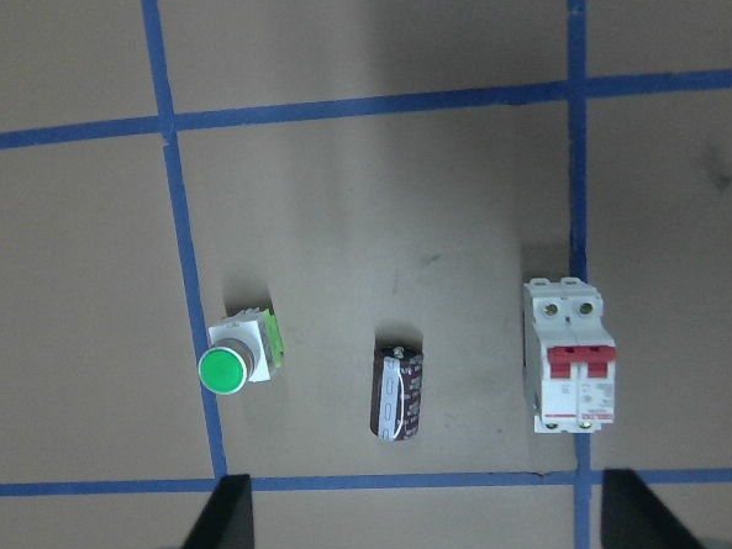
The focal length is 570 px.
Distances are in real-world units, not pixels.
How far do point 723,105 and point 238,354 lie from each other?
30.5cm

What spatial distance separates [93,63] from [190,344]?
0.186 m

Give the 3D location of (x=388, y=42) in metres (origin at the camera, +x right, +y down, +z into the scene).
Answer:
(0.013, -0.134, 0.329)

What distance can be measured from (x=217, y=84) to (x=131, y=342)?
0.180 metres

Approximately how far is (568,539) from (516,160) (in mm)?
253

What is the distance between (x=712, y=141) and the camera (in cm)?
31.7

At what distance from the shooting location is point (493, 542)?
38.6 centimetres

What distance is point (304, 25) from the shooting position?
33.3 centimetres

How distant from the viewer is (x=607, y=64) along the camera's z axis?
316mm

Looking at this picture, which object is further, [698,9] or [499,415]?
[499,415]

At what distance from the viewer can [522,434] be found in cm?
36.8

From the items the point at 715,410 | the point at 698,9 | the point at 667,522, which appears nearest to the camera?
the point at 667,522

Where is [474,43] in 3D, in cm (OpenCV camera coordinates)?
(6.2, -13.1, 32.3)

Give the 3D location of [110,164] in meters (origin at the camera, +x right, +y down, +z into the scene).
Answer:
(-0.161, -0.069, 0.365)

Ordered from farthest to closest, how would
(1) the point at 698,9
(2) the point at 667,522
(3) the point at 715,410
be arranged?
(3) the point at 715,410 > (1) the point at 698,9 > (2) the point at 667,522

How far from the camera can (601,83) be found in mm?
318

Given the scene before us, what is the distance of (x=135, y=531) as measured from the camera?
1.384 ft

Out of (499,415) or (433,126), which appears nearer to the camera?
(433,126)

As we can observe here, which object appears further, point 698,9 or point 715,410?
point 715,410

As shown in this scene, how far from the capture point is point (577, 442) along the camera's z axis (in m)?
0.364

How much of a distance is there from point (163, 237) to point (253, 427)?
0.141 m

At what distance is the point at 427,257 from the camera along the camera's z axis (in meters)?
0.352

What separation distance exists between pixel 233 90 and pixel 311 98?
0.157 ft
